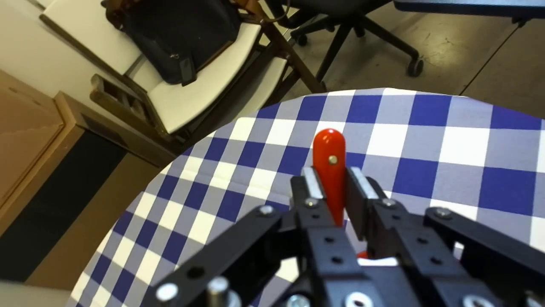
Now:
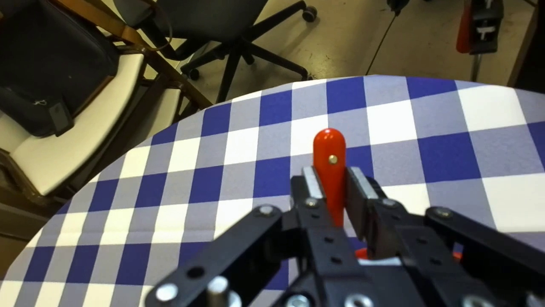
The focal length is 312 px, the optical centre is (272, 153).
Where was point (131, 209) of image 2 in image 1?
[234, 165]
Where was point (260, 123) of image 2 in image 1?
[347, 120]
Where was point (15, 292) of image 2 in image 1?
[150, 204]
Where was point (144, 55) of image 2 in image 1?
[261, 26]
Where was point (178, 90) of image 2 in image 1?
[284, 60]
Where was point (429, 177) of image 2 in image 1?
[483, 203]
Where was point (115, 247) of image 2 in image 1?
[219, 190]
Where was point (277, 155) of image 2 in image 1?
[355, 151]
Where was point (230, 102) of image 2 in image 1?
[326, 95]
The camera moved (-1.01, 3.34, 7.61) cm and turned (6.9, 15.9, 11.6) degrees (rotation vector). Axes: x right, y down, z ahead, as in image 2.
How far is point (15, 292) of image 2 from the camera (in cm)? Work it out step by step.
In image 1: (150, 204)
Lens distortion: small
Corrected for the turn = (150, 204) rotated by (-6.9, -15.9, -11.6) degrees = (49, 294)
Parallax in x = 49 − 15 = 34 px
Pixels from centre = 49 − 272 = -223 px
Depth = (focal length × move right − pixels from centre × move ahead) ÷ parallax = (312 × (-1.01) − (-223) × 7.61) ÷ 34 = (-315.12 − (-1697.03)) ÷ 34 = 1381.91 ÷ 34 = 40.6 cm
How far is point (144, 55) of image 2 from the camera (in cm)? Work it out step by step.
In image 1: (261, 26)
Lens distortion: small
Corrected for the turn = (261, 26) rotated by (-6.9, -15.9, -11.6) degrees = (151, 75)
Parallax in y = 75 − 55 = 20 px
Pixels from centre = 75 − 153 = -78 px
Depth = (focal length × move down − pixels from centre × move ahead) ÷ parallax = (312 × 3.34 − (-78) × 7.61) ÷ 20 = (1042.08 − (-593.58)) ÷ 20 = 1635.66 ÷ 20 = 81.8 cm
